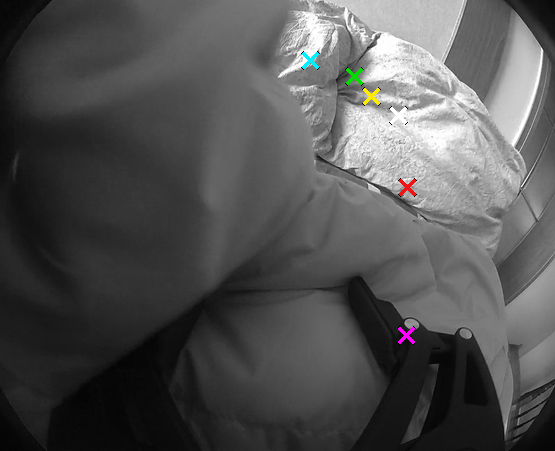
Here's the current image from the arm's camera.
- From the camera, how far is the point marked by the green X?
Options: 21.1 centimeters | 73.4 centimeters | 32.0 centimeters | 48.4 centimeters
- 32.0 centimeters
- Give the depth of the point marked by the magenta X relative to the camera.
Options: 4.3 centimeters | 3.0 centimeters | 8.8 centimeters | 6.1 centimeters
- 6.1 centimeters
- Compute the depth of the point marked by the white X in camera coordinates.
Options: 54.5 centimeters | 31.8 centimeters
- 31.8 centimeters
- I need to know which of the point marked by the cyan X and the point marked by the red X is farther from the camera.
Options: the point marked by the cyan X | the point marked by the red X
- the point marked by the red X
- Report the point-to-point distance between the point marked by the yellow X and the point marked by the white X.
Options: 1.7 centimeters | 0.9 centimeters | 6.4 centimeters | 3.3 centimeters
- 6.4 centimeters
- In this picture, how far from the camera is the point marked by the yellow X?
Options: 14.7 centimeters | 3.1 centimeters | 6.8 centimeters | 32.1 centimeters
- 32.1 centimeters
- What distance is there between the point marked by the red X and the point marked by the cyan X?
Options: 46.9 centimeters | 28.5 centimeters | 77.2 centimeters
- 28.5 centimeters
